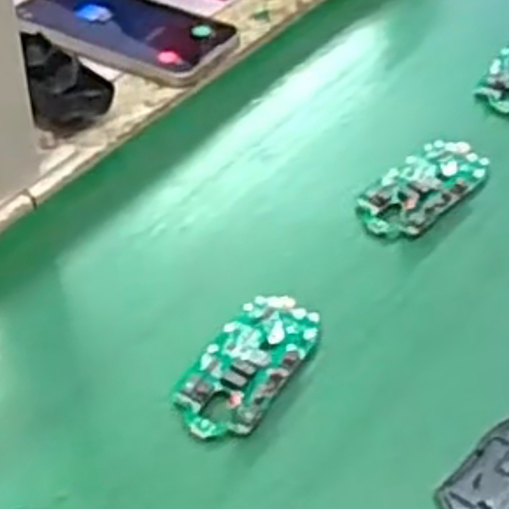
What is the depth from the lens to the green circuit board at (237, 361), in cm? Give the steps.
Opposite edges: (297, 301), (192, 437)
True size parallel to the image plane ≈ 8.8 cm
Apparent size = √((297 - 192)² + (437 - 301)²) = 172 px
Focal length ≈ 1050 px
Distance = focal length × true size / apparent size = 1050 × 8.8 / 172 = 53.7 cm
